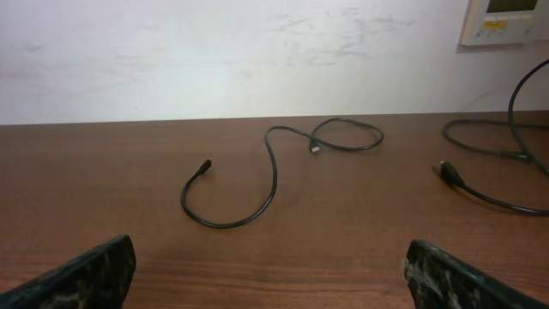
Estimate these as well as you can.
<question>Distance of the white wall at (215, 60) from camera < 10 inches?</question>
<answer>Nope</answer>
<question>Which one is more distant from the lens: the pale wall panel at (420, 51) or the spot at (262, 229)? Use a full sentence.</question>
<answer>Of the two, the pale wall panel at (420, 51) and the spot at (262, 229), the farther is the pale wall panel at (420, 51).</answer>
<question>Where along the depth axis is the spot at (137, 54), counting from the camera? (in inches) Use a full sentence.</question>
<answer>In this image, the depth of the spot at (137, 54) is roughly 22.6 inches.</answer>
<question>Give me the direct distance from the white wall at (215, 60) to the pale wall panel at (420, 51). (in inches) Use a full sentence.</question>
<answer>The distance from the white wall at (215, 60) to the pale wall panel at (420, 51) is 16.0 inches.</answer>
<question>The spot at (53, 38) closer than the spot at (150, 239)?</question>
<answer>Nope</answer>
